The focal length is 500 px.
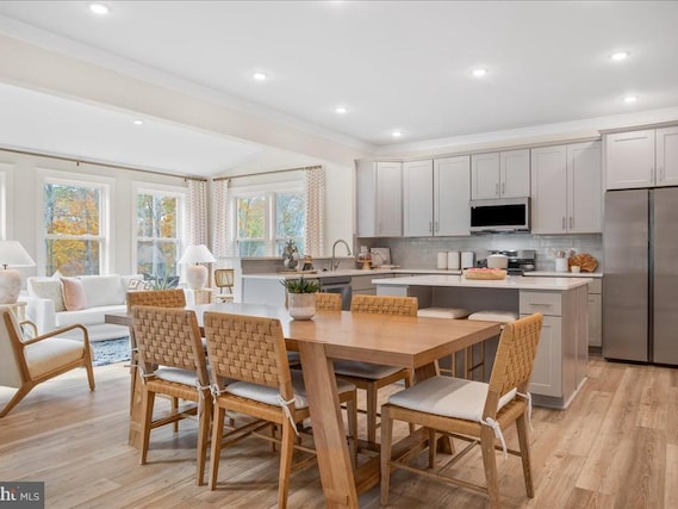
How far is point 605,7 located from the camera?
3146 millimetres

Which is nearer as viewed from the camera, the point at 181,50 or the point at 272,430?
the point at 272,430

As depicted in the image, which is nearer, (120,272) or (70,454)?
(70,454)

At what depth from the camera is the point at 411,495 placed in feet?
7.46

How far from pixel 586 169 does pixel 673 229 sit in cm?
116

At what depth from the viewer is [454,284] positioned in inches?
149

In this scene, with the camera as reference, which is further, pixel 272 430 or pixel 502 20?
pixel 502 20

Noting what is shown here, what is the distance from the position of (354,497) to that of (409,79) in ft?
11.7

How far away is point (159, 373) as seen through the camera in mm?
2670

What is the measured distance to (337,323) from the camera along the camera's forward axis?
8.33ft

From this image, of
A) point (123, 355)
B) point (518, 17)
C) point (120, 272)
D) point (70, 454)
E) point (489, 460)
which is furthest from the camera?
point (120, 272)

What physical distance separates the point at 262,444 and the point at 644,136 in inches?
187

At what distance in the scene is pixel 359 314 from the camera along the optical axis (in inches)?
116

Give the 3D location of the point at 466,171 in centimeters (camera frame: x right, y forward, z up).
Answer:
(162, 635, 106)

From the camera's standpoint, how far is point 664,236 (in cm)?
483

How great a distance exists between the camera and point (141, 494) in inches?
90.6

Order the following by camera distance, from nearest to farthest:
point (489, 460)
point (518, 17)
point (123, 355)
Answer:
point (489, 460) < point (518, 17) < point (123, 355)

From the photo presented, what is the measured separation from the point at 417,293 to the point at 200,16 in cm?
262

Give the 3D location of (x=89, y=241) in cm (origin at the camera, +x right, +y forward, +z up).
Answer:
(-353, 715, 19)

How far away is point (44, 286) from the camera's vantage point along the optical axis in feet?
19.6

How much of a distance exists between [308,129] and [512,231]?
2.82 m

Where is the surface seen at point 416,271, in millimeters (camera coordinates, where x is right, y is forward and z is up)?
(995, 6433, -214)

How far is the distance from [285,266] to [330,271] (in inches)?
35.4
